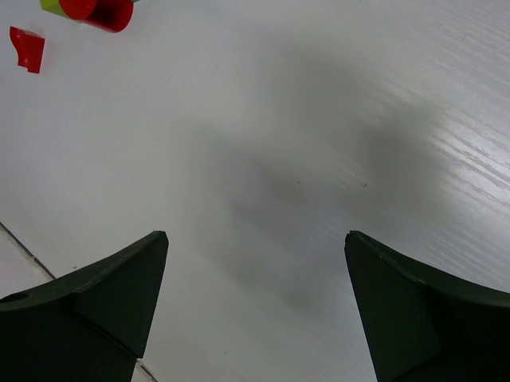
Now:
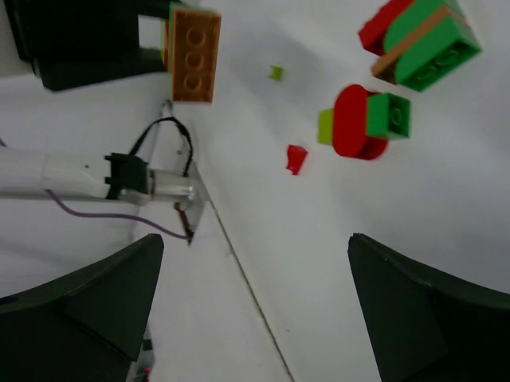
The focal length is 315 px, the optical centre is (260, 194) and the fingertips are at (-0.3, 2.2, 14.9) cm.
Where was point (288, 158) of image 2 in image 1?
[16, 49]
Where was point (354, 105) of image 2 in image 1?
out of view
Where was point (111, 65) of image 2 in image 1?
out of view
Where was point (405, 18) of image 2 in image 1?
out of view
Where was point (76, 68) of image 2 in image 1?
out of view
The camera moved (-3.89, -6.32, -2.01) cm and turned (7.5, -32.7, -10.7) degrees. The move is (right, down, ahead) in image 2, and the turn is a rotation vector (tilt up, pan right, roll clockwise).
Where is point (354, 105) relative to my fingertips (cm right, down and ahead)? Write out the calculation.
Same point in image 1: out of view, so can't triangulate
Estimated depth ≈ 26.6 cm
Right of the camera = (x - centre x) × depth / focal length = (354 - 260) × 26.6 / 315 = 7.9 cm
Down from the camera = (y - centre y) × depth / focal length = (105 - 194) × 26.6 / 315 = -7.5 cm
Offset = (right, down, depth) - fingertips = (7.9, -7.5, 26.6) - (-0.3, 2.2, 14.9) = (8.2, -9.7, 11.7) cm
Between the fingers? no
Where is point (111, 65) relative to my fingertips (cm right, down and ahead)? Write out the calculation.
Same point in image 1: out of view, so can't triangulate
Estimated depth ≈ 24.6 cm
Right of the camera ≈ -11.8 cm
Down from the camera ≈ -10.2 cm
Offset = (right, down, depth) - fingertips = (-11.8, -10.2, 24.6) - (-0.3, 2.2, 14.9) = (-11.5, -12.4, 9.7) cm
Between the fingers? no
